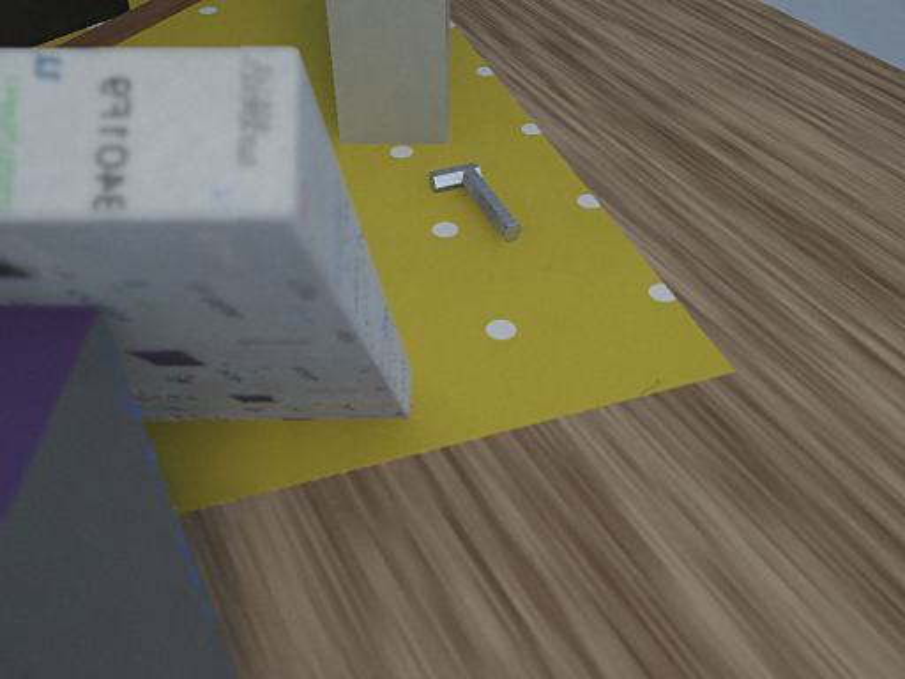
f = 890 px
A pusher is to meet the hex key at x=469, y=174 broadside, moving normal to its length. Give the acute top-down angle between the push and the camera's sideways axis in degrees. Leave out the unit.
22
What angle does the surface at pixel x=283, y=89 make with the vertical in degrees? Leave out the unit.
52
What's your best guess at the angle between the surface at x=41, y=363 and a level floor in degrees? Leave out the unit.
0
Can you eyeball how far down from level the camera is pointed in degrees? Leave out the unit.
42
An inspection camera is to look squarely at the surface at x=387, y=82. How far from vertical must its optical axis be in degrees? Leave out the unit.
90
